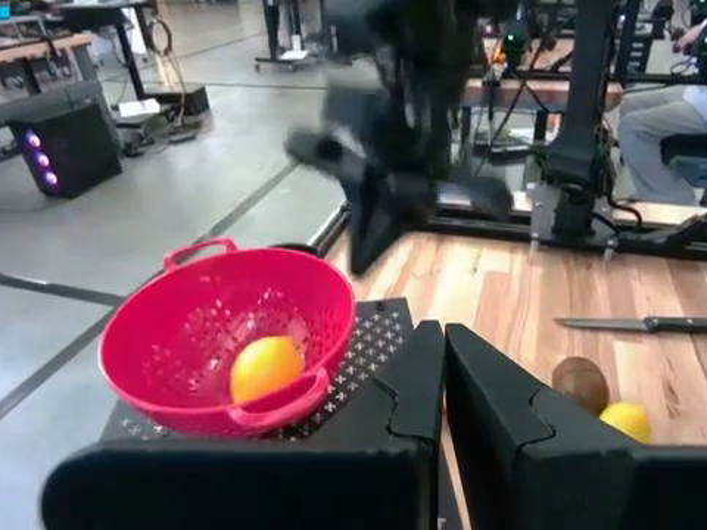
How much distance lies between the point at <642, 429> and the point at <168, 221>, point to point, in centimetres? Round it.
Close to 289 centimetres.
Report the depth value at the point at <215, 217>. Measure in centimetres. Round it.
Maybe 293 centimetres.
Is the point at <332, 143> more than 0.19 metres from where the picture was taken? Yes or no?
Yes.
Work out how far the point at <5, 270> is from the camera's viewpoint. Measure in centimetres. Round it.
The depth is 262 centimetres.
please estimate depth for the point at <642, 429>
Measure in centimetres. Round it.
Its depth is about 40 centimetres.
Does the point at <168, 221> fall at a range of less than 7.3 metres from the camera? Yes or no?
Yes.
